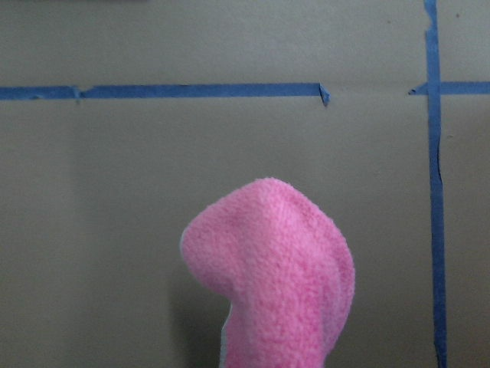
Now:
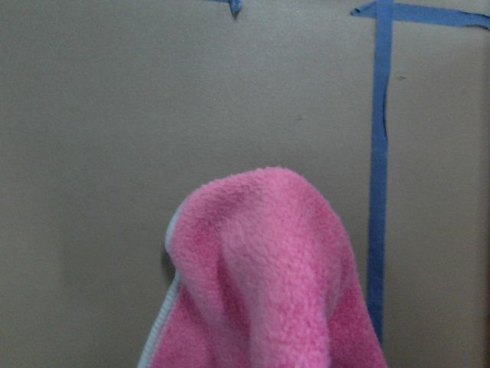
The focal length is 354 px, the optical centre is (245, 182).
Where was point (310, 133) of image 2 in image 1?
[384, 184]
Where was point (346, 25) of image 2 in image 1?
[405, 102]
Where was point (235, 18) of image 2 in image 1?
[326, 106]
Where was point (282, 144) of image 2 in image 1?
[364, 193]
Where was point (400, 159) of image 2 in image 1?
[453, 197]
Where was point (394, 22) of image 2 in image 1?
[441, 96]
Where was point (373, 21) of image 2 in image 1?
[425, 97]
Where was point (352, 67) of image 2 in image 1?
[412, 132]
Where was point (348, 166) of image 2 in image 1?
[414, 206]
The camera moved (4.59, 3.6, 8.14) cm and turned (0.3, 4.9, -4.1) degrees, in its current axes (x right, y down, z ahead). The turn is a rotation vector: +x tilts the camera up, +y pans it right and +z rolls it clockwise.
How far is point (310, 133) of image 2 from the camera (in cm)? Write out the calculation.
Same point in image 1: (384, 184)
Lens distortion: small
Corrected for the turn = (384, 184) rotated by (-0.3, -4.9, 4.1) degrees = (350, 194)
Disparity in y = 194 − 133 = 61 px
Pixels from centre = 194 − 182 = 12 px
Depth = (focal length × move down − pixels from centre × move ahead) ÷ disparity = (354 × 3.6 − 12 × 8.14) ÷ 61 = (1274.4 − 97.68) ÷ 61 = 1176.72 ÷ 61 = 19.3 cm
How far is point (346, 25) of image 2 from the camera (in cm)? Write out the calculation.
Same point in image 1: (405, 102)
Lens distortion: small
Corrected for the turn = (405, 102) rotated by (-0.3, -4.9, 4.1) degrees = (375, 117)
Disparity in y = 117 − 25 = 92 px
Pixels from centre = 117 − 182 = -65 px
Depth = (focal length × move down − pixels from centre × move ahead) ÷ disparity = (354 × 3.6 − (-65) × 8.14) ÷ 92 = (1274.4 − (-529.1)) ÷ 92 = 1803.5 ÷ 92 = 19.6 cm
